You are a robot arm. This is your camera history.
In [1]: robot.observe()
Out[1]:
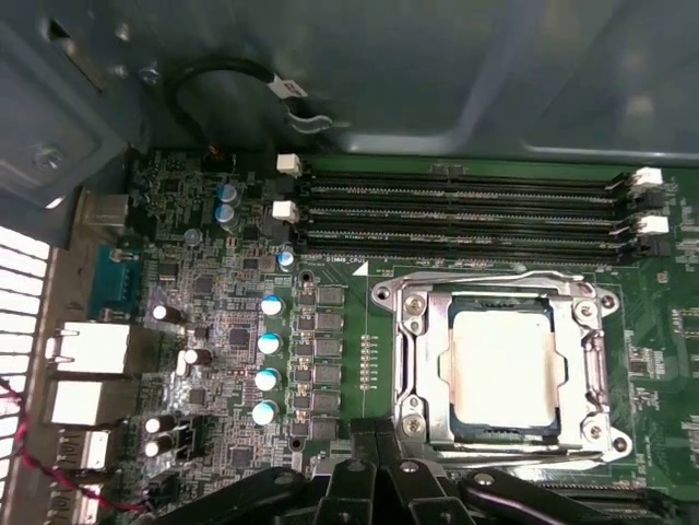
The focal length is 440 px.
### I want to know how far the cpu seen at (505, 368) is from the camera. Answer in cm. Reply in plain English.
In camera coordinates, the cpu seen at (505, 368) has a depth of 16.6 cm.

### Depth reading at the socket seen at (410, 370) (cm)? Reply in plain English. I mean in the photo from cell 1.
The camera is separated from the socket seen at (410, 370) by 16.9 cm.

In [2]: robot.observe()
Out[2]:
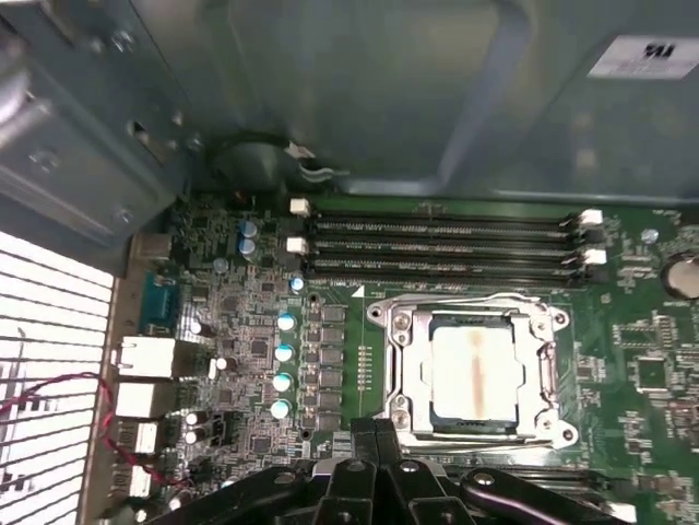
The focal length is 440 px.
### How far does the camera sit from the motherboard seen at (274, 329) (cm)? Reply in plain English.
As far as I can tell, the motherboard seen at (274, 329) is 21.9 cm from the camera.

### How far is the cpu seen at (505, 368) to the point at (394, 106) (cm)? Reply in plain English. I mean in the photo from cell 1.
In the real scene, the cpu seen at (505, 368) and the point at (394, 106) are separated by 10.9 cm, point to point.

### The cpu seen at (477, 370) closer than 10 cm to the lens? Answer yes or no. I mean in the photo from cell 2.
no

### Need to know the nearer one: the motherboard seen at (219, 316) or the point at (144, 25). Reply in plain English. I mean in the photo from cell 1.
For the motherboard seen at (219, 316) versus the point at (144, 25), closer to the camera is the point at (144, 25).

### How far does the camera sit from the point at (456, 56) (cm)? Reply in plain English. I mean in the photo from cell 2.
The camera sees the point at (456, 56) at a depth of 13.5 cm.

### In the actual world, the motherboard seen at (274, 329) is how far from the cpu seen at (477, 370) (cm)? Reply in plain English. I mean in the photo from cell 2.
A straight line from the motherboard seen at (274, 329) to the cpu seen at (477, 370) would be 10.1 cm long.

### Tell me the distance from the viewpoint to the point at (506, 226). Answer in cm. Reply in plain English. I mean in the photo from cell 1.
The camera sees the point at (506, 226) at a depth of 18.5 cm.

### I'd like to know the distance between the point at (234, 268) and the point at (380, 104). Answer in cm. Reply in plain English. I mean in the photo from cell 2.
The distance of the point at (234, 268) from the point at (380, 104) is about 11.5 cm.

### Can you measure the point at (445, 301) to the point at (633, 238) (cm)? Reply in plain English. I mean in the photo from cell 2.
A straight line from the point at (445, 301) to the point at (633, 238) would be 11.0 cm long.

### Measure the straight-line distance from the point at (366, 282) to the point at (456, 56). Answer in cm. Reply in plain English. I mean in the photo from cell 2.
The distance of the point at (366, 282) from the point at (456, 56) is about 11.9 cm.

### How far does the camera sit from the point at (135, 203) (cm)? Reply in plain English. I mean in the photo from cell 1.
Relative to the camera, the point at (135, 203) sits at a depth of 16.9 cm.

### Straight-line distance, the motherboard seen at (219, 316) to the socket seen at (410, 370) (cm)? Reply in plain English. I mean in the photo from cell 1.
Going straight from the motherboard seen at (219, 316) to the socket seen at (410, 370) covers 8.1 cm.

